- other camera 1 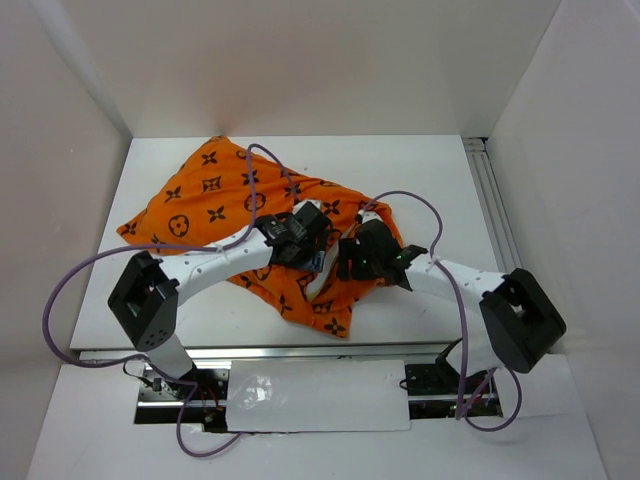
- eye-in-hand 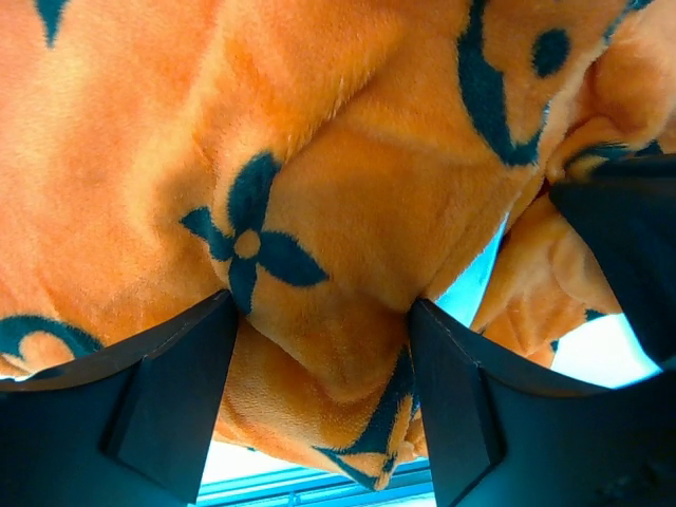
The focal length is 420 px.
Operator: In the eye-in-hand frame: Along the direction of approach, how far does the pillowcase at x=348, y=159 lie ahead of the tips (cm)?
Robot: 1.2 centimetres.
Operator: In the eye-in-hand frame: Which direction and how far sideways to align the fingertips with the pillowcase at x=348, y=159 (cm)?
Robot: 0.9 centimetres to the right.
